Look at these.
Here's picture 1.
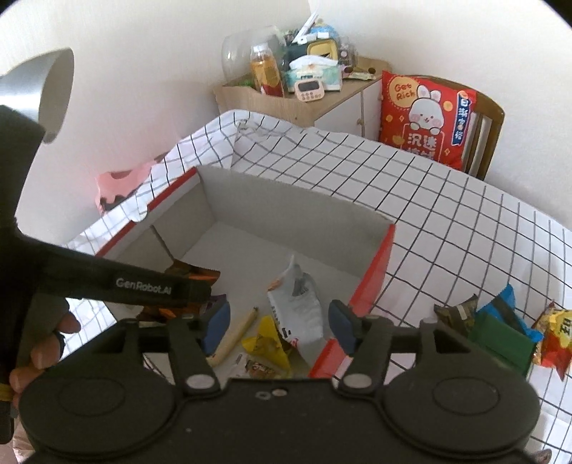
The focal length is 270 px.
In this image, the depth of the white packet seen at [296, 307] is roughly 25.8 cm.
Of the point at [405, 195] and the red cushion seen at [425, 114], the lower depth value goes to the point at [405, 195].
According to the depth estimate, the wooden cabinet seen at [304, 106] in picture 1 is 56.5 cm from the camera.
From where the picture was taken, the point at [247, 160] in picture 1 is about 53.7 cm away.
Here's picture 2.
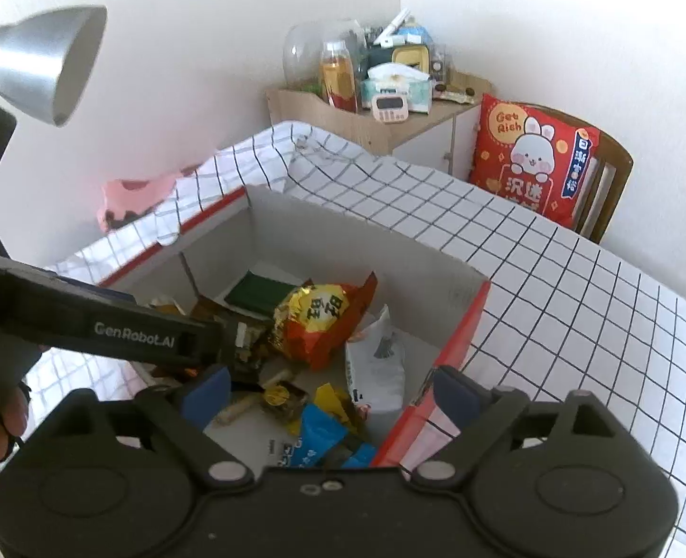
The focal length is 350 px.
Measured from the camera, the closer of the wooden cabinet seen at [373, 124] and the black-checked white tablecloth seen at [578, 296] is the black-checked white tablecloth.
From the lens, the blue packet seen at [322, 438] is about 22.5 cm away.
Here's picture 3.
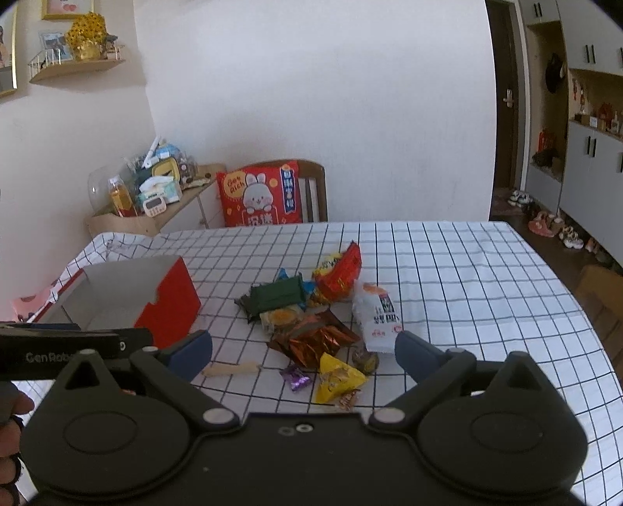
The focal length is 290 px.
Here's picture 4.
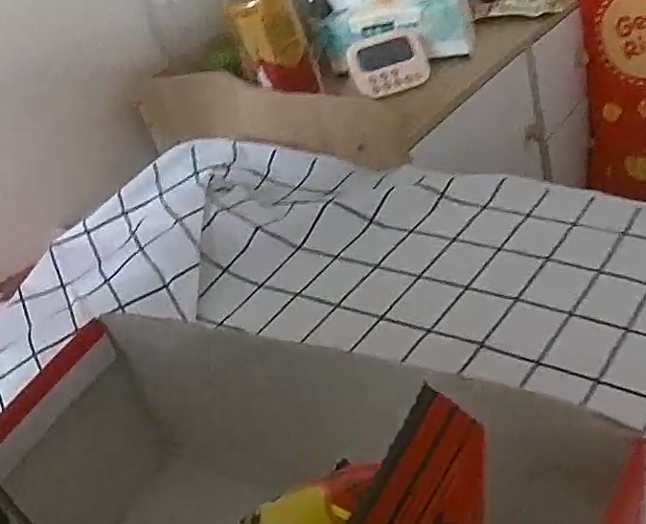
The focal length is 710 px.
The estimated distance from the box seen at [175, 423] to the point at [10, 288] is 38.1 cm.
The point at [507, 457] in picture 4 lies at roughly 25.6 cm from the camera.
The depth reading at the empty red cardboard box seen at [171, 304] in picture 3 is 41.0 cm.
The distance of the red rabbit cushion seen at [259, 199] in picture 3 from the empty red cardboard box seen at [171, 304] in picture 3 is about 84.5 cm.
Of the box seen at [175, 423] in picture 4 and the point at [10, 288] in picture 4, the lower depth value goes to the box seen at [175, 423] in picture 4.
